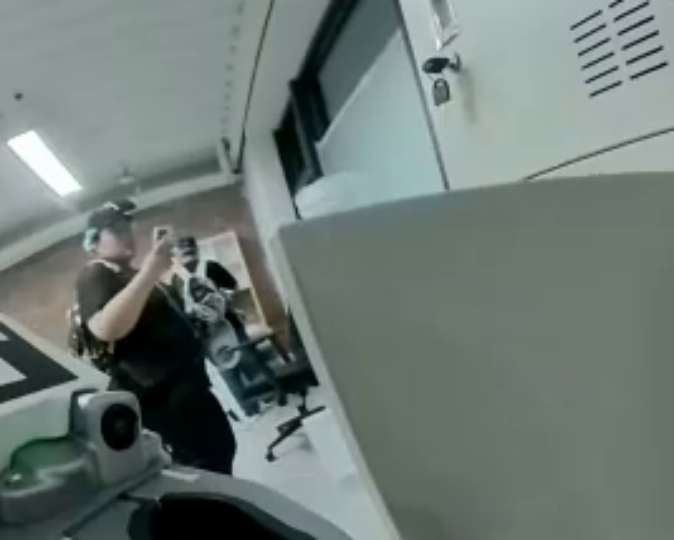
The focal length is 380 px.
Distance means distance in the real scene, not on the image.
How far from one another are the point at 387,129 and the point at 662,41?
200.8cm

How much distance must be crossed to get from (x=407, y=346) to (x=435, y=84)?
1.163 feet

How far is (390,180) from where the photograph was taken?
2209mm

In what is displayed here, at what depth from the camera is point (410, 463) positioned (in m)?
0.095

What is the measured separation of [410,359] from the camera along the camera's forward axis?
10.1 cm

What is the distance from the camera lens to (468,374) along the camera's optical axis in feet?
0.333

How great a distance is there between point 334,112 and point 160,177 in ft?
8.284

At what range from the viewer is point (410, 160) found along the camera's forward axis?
1.954 meters

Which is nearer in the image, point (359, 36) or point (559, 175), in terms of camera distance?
point (559, 175)

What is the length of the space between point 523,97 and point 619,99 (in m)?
0.094

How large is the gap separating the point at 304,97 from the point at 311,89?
0.084 m

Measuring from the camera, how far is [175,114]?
3.649m

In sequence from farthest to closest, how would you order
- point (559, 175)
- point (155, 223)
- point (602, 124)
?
point (155, 223) > point (559, 175) > point (602, 124)

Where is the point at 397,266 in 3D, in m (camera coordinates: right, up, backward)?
(0.016, 0.001, -0.106)

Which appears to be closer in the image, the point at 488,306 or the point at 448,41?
the point at 488,306

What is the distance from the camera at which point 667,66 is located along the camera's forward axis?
0.573 ft

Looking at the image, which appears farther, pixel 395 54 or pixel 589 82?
pixel 395 54

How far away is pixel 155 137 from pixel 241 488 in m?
4.341

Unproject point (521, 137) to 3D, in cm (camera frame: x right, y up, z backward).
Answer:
(15.2, 12.4, -31.1)

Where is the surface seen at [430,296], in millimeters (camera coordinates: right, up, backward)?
(25, -7, -104)

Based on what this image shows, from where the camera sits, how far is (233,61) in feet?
10.428

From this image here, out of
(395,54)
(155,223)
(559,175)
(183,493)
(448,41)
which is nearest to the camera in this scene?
(183,493)

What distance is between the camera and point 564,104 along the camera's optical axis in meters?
0.260
